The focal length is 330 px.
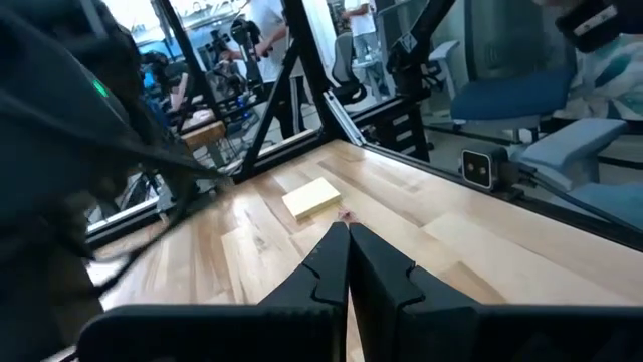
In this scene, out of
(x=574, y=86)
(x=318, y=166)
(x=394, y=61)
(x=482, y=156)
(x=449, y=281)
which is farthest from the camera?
(x=574, y=86)

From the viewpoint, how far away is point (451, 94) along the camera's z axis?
1855 millimetres

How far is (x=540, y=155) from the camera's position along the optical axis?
0.745 m

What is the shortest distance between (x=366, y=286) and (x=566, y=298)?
250 millimetres

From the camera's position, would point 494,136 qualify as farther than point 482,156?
Yes

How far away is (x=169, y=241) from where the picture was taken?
1.872 ft

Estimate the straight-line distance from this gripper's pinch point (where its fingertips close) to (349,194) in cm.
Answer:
40.3

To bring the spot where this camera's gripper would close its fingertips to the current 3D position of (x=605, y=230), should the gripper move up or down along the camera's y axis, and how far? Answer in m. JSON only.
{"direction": "down", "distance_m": 0.023}

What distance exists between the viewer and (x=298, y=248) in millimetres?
425

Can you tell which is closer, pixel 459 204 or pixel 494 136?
pixel 459 204

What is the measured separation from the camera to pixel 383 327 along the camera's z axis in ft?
0.225

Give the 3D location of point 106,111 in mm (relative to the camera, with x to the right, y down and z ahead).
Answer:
(-77, -26, 114)

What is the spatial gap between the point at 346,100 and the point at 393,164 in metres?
2.853

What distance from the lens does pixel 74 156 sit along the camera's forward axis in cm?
11.0

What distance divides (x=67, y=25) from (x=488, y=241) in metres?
0.352

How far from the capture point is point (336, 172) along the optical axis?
60.6 cm

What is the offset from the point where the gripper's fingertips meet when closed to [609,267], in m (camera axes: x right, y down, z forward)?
(0.219, 0.048, 0.148)

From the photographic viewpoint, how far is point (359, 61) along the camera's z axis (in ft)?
9.933

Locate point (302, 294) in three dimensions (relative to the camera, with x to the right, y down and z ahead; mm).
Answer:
(-4, 21, 60)

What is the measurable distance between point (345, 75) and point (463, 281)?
327.1cm

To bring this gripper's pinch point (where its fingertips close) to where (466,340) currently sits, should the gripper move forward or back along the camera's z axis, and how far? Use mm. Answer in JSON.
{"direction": "back", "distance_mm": 71}

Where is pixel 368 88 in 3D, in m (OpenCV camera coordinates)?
(0.427, -0.905, 3.113)

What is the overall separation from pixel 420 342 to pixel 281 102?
713 millimetres

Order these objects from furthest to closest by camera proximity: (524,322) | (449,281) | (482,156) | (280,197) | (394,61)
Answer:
(394,61), (280,197), (482,156), (449,281), (524,322)

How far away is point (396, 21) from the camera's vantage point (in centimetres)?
228.4

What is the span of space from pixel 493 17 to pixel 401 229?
1.838 m
